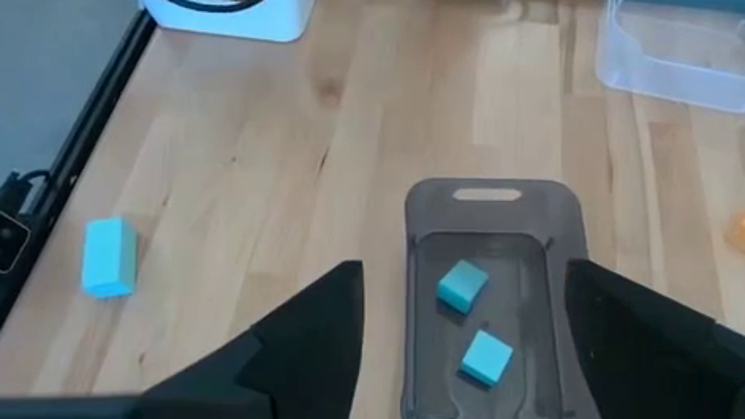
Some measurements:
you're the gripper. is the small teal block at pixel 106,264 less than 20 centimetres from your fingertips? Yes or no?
No
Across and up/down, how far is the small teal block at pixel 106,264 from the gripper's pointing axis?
28.1 centimetres to the left and 14.9 centimetres down
